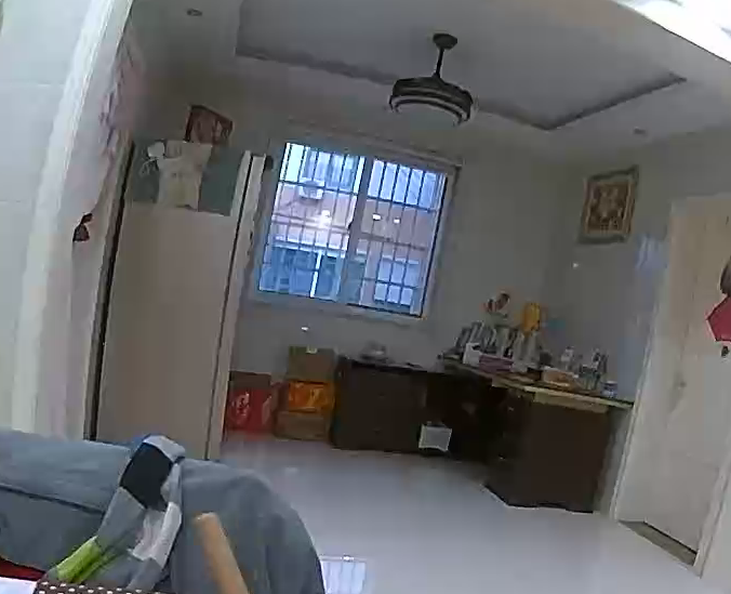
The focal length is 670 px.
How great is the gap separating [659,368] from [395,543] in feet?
6.329

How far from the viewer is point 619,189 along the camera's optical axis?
4375 millimetres

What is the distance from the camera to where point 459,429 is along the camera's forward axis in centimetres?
459.3

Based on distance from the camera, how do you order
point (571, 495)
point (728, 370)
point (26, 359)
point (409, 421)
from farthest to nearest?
point (409, 421) > point (571, 495) > point (728, 370) > point (26, 359)

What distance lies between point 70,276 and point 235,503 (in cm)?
202.8

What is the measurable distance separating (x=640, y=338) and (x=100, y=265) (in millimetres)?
3081

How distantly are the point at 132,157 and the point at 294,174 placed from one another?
5.079ft

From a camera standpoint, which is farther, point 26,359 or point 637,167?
point 637,167

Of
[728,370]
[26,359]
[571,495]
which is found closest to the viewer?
[26,359]

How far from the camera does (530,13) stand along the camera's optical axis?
319.2 cm

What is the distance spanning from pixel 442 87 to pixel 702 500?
265.5cm

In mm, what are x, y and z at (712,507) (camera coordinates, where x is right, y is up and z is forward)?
(1728, -981, 2864)

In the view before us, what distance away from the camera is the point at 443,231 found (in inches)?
197.47

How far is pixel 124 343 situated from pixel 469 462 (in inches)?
99.07

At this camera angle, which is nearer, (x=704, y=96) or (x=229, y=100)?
(x=704, y=96)

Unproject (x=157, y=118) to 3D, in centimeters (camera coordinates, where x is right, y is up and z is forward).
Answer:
(-133.7, 120.8, 408.7)

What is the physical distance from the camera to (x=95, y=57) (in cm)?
198.6

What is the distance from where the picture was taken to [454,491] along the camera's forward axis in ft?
12.154

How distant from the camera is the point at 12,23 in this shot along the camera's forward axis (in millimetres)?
1890

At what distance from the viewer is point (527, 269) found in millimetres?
5113

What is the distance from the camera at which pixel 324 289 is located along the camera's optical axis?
4.865 meters

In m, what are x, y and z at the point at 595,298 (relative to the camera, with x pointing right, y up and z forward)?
(1.547, 0.035, 4.356)

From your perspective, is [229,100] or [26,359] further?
[229,100]
